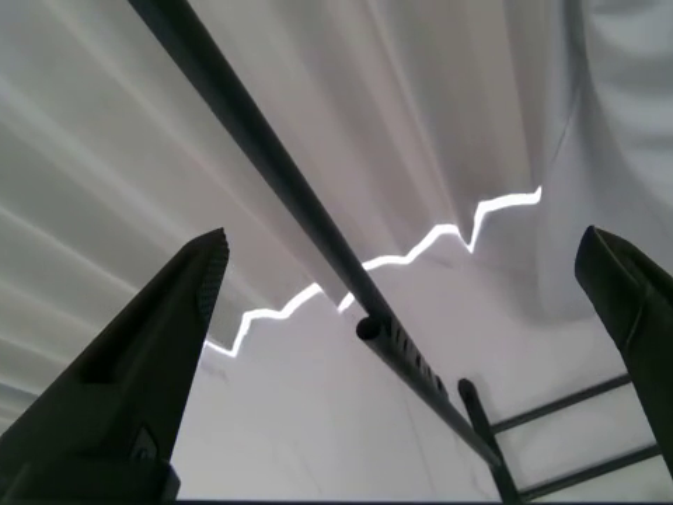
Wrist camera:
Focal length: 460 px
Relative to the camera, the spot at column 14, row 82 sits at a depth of 776 mm.
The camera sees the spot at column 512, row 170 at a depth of 1191 mm.
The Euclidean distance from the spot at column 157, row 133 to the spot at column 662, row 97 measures 818 mm.
